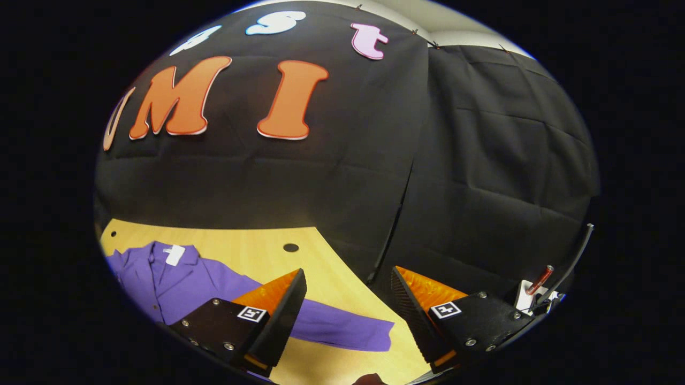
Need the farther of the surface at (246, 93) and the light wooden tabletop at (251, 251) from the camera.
The light wooden tabletop at (251, 251).
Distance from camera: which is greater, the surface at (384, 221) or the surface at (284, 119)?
The surface at (384, 221).
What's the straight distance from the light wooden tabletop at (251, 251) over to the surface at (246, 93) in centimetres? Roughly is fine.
55 cm.
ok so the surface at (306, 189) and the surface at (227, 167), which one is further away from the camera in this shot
The surface at (306, 189).
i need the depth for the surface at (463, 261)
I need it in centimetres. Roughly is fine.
56 cm.
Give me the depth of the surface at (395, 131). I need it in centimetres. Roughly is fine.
65 cm.
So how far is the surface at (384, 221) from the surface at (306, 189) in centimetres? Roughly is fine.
44 cm.
